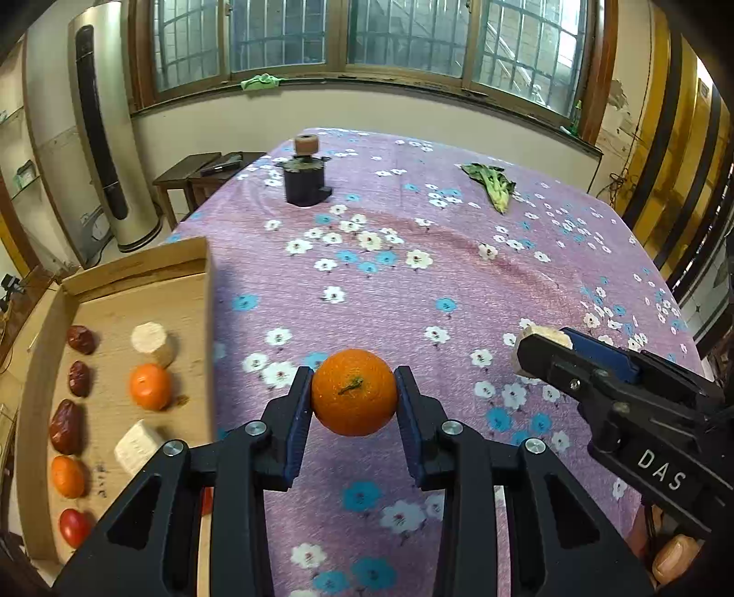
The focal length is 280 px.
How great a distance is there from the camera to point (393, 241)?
30.3cm

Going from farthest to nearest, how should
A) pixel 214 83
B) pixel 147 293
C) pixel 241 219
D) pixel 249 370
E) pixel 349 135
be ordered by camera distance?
pixel 214 83
pixel 349 135
pixel 241 219
pixel 147 293
pixel 249 370

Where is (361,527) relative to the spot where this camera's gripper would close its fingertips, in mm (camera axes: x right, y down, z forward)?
(5, 103, 1)

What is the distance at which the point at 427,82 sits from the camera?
39.74 inches

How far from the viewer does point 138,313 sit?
0.21 m

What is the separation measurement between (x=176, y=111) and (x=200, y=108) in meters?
0.19

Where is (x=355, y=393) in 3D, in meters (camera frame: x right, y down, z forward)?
(0.001, 0.033, 0.100)

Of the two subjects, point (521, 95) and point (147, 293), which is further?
point (521, 95)

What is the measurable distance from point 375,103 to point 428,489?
138.5 cm

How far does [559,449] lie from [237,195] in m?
0.47

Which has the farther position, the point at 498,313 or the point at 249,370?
the point at 498,313

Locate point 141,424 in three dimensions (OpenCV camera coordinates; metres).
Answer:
(-0.130, 0.075, 0.125)

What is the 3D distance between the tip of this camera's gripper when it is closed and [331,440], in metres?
0.07

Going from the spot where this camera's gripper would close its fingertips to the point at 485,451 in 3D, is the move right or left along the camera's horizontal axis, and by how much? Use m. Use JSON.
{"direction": "right", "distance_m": 0.037}

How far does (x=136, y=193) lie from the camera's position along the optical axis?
131.9 centimetres

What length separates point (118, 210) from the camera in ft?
4.11

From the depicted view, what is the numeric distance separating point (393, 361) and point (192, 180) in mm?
1360

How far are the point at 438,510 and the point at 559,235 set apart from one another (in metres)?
0.45

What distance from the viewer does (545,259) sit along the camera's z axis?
1.056 feet

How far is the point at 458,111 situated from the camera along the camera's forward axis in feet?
3.31

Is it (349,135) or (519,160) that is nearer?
(349,135)

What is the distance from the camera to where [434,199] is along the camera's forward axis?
1.316ft

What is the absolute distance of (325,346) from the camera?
0.731 ft

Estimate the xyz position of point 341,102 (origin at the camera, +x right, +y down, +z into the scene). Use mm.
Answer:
(-56, -928, 1085)

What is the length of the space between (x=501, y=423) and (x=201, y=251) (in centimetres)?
29.8

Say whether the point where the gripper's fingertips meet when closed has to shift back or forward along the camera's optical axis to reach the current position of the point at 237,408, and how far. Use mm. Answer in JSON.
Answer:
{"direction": "forward", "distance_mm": 50}

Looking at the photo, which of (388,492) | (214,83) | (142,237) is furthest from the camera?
(142,237)
